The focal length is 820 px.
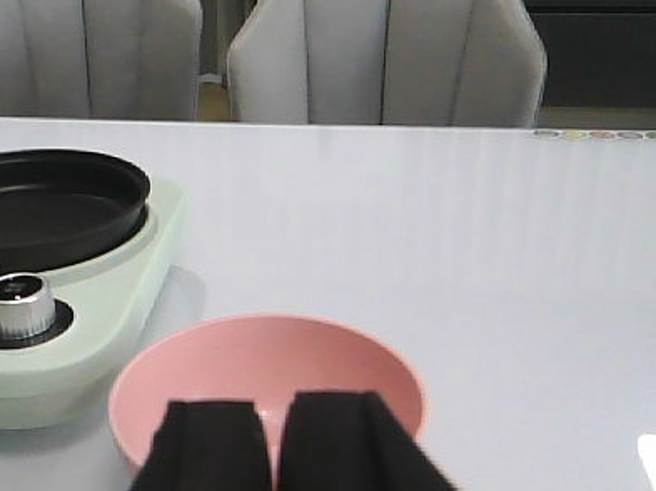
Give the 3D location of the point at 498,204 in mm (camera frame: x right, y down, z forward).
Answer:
(140, -34, 698)

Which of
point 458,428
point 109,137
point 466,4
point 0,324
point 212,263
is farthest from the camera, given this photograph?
point 466,4

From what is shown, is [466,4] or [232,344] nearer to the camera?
[232,344]

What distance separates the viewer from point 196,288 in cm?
55.1

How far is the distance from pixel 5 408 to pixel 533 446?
0.250 meters

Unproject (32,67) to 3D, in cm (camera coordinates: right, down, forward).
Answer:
(-62.2, -37.5, 168.5)

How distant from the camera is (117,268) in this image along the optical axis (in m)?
0.447

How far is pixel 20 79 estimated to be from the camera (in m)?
1.666

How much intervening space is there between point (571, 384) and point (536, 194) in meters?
0.290

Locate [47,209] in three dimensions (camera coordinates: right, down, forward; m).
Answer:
(-0.184, -0.024, 0.527)

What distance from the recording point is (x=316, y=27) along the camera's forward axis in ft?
4.292

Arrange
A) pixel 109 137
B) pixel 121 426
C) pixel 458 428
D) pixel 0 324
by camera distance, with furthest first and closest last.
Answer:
1. pixel 109 137
2. pixel 458 428
3. pixel 0 324
4. pixel 121 426

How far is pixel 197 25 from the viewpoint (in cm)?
164.8

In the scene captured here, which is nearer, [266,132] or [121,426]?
[121,426]

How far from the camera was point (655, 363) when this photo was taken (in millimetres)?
487

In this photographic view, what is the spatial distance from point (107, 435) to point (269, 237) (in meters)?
0.253

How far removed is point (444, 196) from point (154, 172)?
26.5 cm

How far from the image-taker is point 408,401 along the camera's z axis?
1.181ft

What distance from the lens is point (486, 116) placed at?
125.0 cm

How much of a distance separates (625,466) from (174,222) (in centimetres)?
28.2

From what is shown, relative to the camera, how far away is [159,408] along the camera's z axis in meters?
0.367

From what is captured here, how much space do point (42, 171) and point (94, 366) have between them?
23.4cm

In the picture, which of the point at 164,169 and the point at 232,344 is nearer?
the point at 232,344
